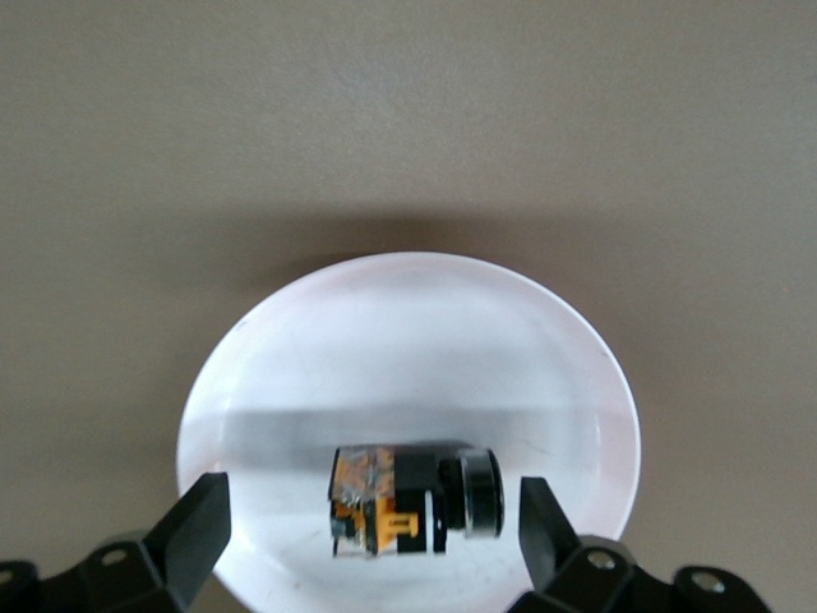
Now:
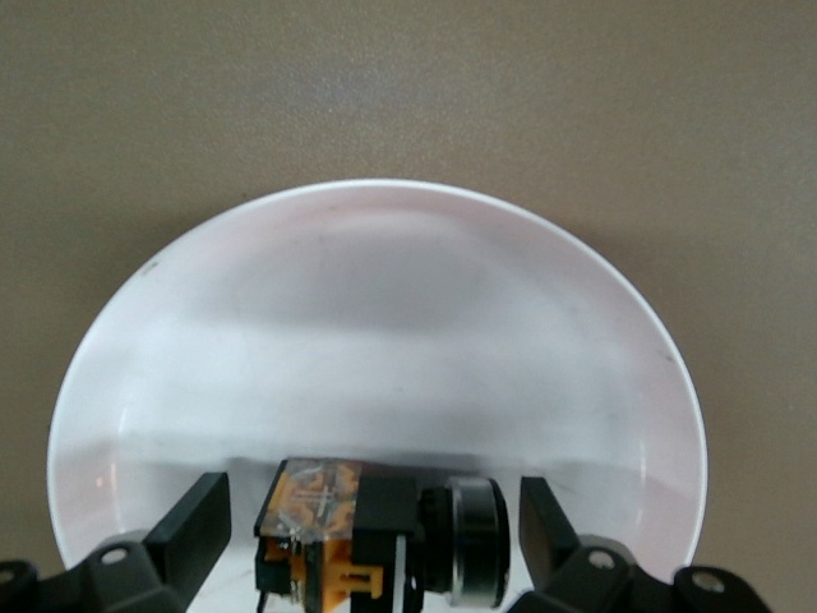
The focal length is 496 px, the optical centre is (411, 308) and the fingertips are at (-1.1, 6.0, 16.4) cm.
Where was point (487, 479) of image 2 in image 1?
[485, 450]
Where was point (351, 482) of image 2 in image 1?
[388, 459]
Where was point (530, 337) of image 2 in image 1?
[507, 344]
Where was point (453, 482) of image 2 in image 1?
[461, 453]
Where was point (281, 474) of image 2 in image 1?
[338, 458]
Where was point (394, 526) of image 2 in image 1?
[423, 486]
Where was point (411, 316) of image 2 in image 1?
[421, 337]
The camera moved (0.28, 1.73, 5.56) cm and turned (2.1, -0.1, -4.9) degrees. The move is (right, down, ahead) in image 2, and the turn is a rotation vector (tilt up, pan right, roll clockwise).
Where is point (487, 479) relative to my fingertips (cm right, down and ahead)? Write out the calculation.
In image 1: (485, 450)
Lens distortion: small, but the shift is too small to rely on once the turn is undone
Depth by eye ≈ 14.6 cm
Right of the camera = (x − centre x) × depth ÷ focal length = (487 − 411) × 14.6 ÷ 496 = 2.2 cm
Down from the camera = (y − centre y) × depth ÷ focal length = (479 − 308) × 14.6 ÷ 496 = 5.0 cm
Offset = (right, down, depth) − fingertips = (2.2, 5.0, 14.6) − (-1.1, 6.0, 16.4) = (3.3, -1.0, -1.8) cm
Would closing now pinch that exact spot? maybe
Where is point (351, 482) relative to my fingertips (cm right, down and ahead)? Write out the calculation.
In image 1: (388, 459)
Lens distortion: small
Without the rotation = (388, 459) rotated by (-2.1, 0.1, 4.9) degrees = (375, 477)
Shift in x = 375 − 351 = 24 px
Pixels from centre = 375 − 411 = -36 px
Depth = (focal length × move right − pixels from centre × move ahead) ÷ shift = (496 × 0.28 − (-36) × 5.56) ÷ 24 = (138.88 − (-200.16)) ÷ 24 = 339.04 ÷ 24 = 14.1 cm
Right of the camera = (x − centre x) × depth ÷ focal length = (351 − 411) × 14.1 ÷ 496 = -1.7 cm
Down from the camera = (y − centre y) × depth ÷ focal length = (482 − 308) × 14.1 ÷ 496 = 4.9 cm
Offset = (right, down, depth) − fingertips = (-1.7, 4.9, 14.1) − (-1.1, 6.0, 16.4) = (-0.6, -1.1, -2.3) cm
Would closing now pinch that exact spot? maybe
